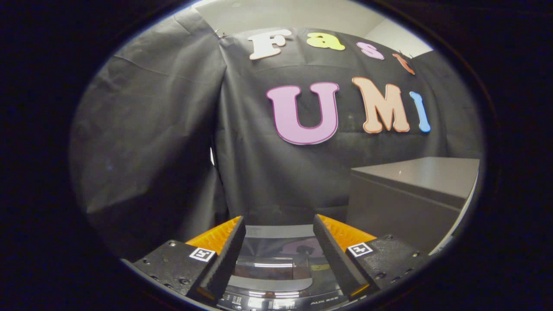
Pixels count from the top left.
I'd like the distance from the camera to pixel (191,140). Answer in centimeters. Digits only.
31.4
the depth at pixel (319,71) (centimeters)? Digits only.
35.3
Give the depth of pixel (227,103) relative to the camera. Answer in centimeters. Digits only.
38.0
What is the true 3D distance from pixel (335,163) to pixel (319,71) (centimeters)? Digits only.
33.8
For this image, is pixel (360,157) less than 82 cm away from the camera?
yes
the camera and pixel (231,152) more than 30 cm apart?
yes
